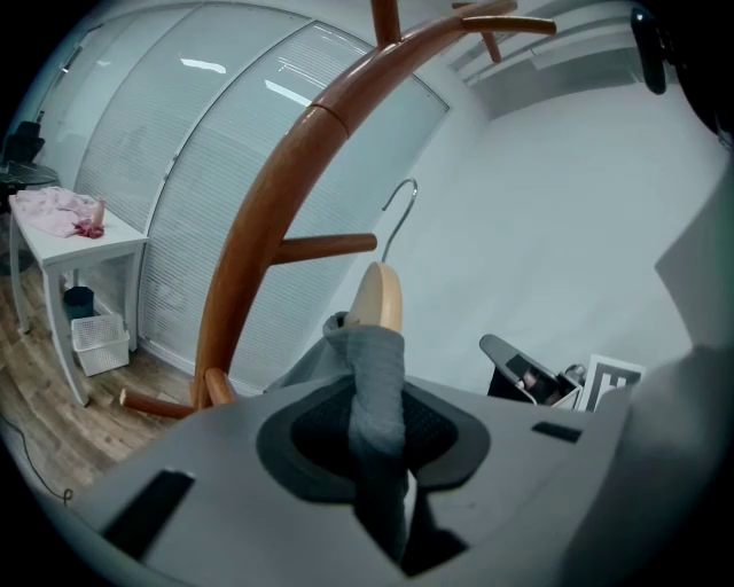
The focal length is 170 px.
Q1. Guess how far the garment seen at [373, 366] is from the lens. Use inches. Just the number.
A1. 3

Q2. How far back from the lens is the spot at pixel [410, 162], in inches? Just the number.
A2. 32

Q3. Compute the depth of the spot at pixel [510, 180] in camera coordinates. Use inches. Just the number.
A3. 20

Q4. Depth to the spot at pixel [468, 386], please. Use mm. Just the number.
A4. 419

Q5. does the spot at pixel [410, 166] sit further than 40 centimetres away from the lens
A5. yes

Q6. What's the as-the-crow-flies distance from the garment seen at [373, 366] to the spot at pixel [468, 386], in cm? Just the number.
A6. 50

